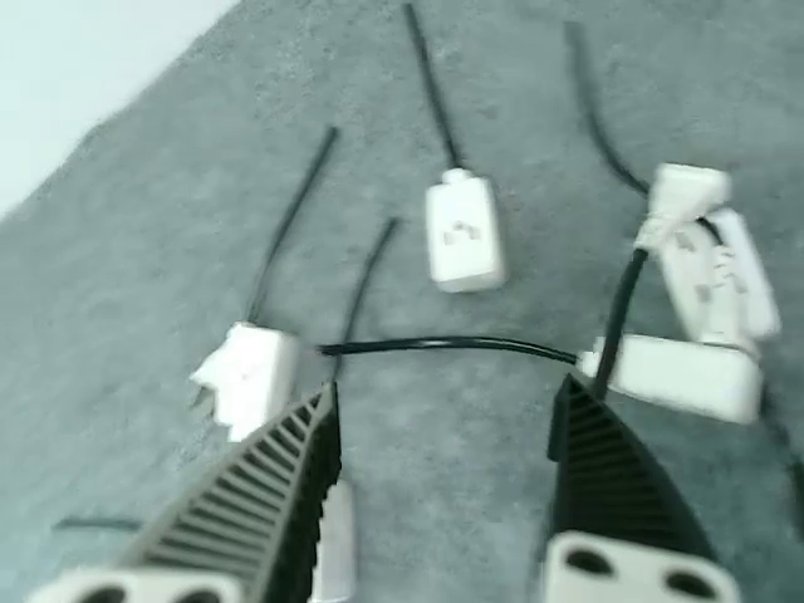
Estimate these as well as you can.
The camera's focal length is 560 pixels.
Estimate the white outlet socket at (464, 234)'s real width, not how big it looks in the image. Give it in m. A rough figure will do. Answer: About 0.03 metres
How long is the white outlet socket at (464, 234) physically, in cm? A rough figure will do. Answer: About 6 centimetres
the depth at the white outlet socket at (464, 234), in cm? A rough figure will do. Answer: About 26 centimetres
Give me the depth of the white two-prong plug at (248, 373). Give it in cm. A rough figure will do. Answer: About 28 centimetres
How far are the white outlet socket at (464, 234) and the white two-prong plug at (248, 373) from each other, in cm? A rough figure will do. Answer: About 12 centimetres
